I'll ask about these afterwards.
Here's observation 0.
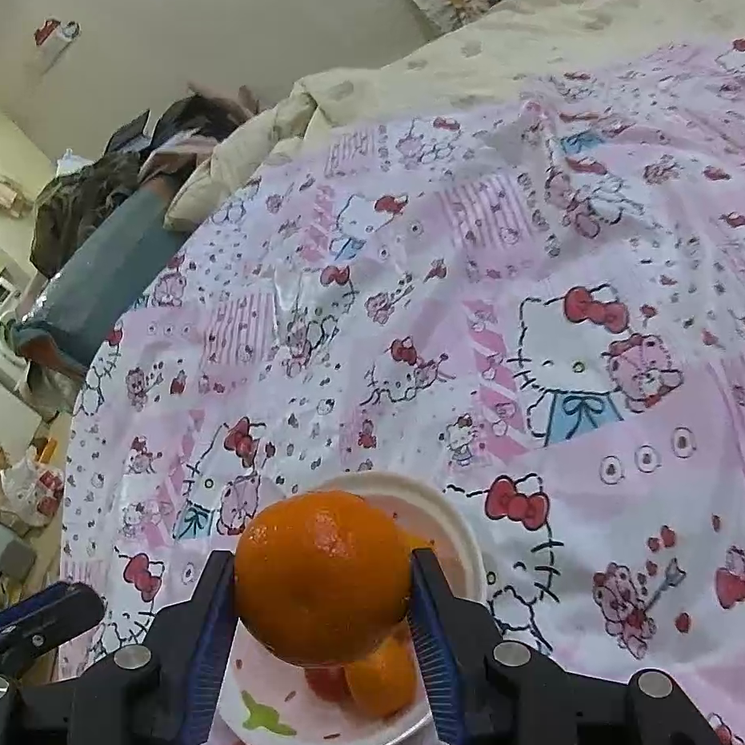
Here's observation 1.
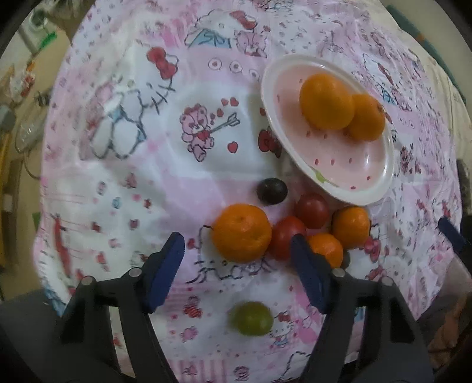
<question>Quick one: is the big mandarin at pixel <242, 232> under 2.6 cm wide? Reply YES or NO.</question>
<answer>NO</answer>
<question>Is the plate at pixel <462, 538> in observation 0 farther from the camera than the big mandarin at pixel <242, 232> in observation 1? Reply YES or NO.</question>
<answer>YES</answer>
